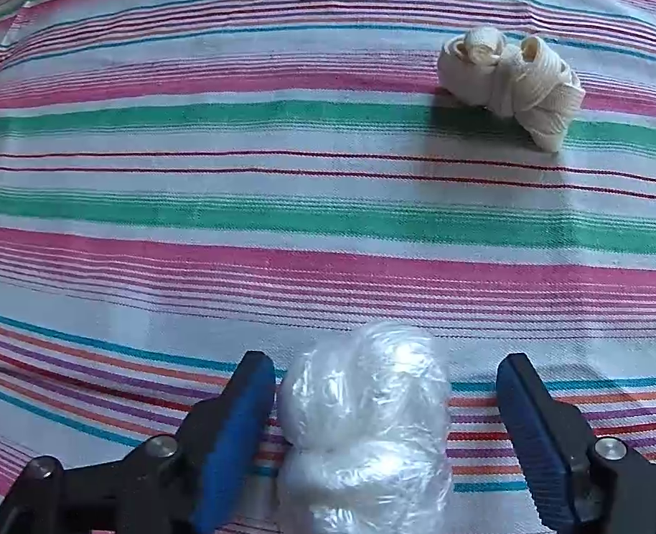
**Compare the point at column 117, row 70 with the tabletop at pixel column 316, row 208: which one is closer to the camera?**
the tabletop at pixel column 316, row 208

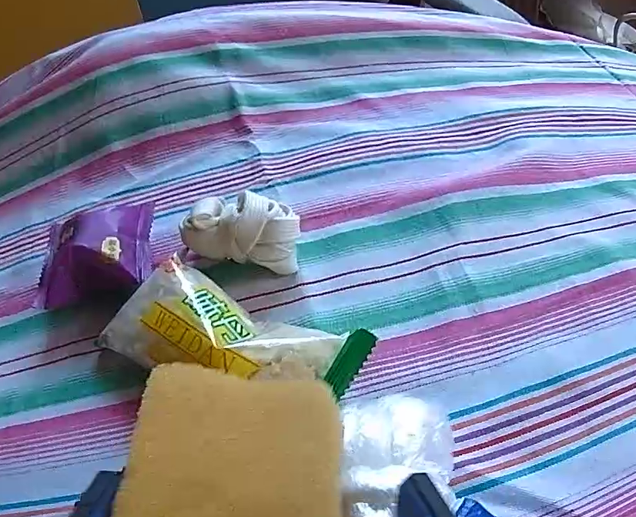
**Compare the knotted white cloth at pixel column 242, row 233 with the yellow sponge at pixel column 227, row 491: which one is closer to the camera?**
the yellow sponge

